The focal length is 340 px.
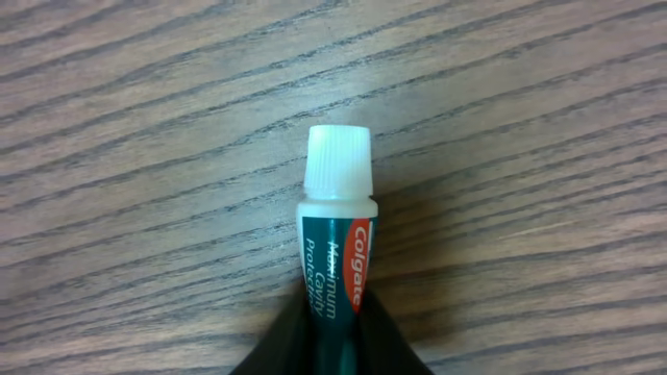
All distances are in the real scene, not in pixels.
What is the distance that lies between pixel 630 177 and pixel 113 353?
0.17 metres

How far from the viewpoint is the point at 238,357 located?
0.339ft

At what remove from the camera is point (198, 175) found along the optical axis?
0.10 metres

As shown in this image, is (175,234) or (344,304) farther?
(175,234)

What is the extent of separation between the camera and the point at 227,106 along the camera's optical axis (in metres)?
0.10

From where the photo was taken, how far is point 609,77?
9.8cm

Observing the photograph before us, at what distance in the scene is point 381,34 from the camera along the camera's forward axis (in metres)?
0.10

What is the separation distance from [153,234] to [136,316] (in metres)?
0.03

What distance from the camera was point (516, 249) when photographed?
100 millimetres

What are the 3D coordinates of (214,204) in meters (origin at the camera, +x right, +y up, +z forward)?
(-0.035, -0.006, 0.103)

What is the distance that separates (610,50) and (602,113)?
0.02m

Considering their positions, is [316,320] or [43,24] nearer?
[316,320]

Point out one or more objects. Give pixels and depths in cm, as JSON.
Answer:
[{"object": "green Colgate toothpaste tube", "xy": [336, 250], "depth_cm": 7.7}]

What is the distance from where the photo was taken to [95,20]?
0.337 feet

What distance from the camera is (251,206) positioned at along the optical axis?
0.10m

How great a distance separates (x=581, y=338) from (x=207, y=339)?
0.11m

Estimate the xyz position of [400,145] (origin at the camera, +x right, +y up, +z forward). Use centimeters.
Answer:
(2.1, 1.2, 10.0)
